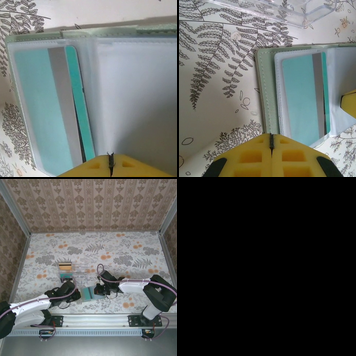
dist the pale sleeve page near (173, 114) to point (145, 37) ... 3.2 cm
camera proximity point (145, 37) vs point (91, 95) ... point (145, 37)
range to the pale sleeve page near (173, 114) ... 7.7 cm
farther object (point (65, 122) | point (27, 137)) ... point (27, 137)
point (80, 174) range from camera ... 7.3 cm
